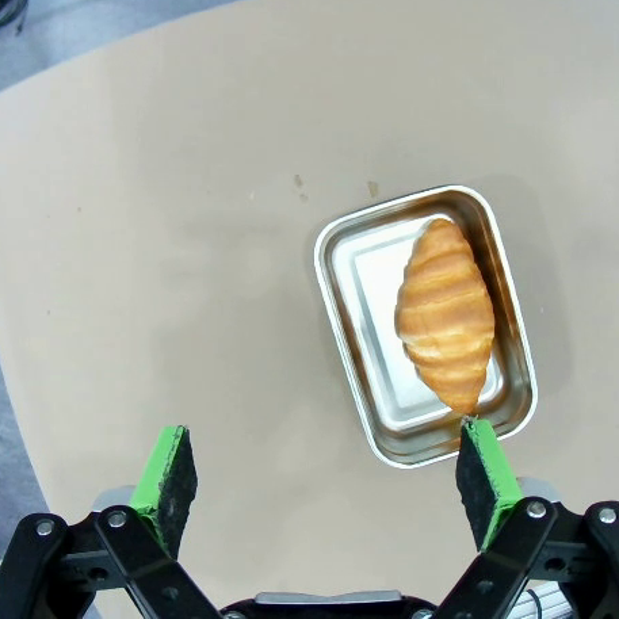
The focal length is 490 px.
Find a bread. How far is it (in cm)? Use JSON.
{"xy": [443, 314], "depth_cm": 33.1}
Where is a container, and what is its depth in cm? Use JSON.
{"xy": [362, 252], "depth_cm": 36.9}
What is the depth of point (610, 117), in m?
0.35
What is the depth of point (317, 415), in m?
0.39
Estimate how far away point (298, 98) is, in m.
0.37
